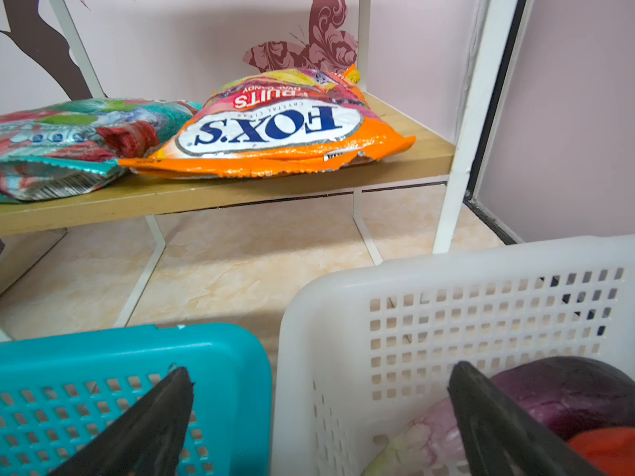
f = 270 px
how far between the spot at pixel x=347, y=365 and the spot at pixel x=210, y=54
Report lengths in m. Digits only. 0.428
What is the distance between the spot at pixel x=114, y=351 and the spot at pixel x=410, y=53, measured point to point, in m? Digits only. 0.484
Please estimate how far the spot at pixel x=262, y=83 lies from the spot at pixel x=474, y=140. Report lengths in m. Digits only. 0.126
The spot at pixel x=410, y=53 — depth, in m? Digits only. 0.402
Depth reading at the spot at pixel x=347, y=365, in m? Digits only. 0.171
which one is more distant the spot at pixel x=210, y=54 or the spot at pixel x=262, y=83 spot at pixel x=210, y=54
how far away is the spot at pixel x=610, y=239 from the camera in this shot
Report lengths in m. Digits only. 0.164
